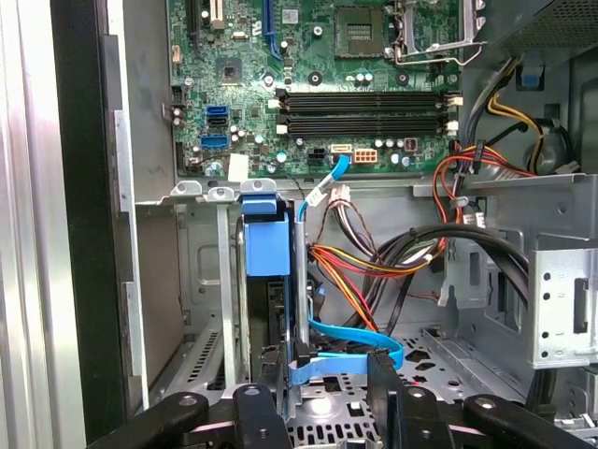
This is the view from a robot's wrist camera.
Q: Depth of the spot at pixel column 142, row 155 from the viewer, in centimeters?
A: It's roughly 24.1 cm from the lens.
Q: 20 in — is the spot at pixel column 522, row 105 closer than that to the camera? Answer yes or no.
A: yes
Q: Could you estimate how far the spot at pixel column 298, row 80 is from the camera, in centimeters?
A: 31.4 cm from the camera.
